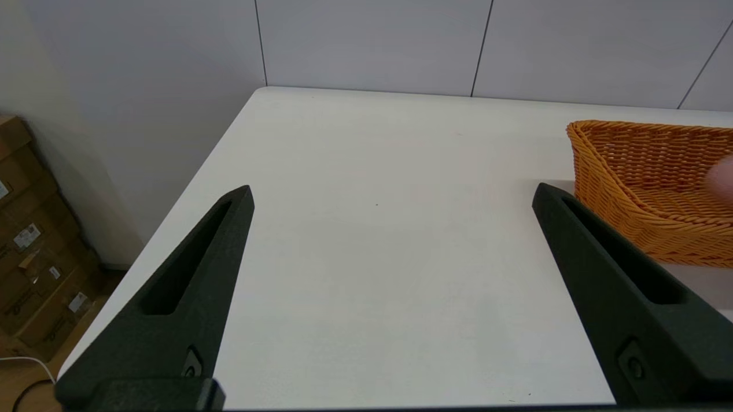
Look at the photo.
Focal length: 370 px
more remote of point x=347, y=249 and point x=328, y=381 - Point x=347, y=249
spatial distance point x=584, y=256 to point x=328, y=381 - 23.6 centimetres
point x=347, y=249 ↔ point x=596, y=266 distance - 30.5 centimetres
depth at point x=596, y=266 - 9.2 centimetres
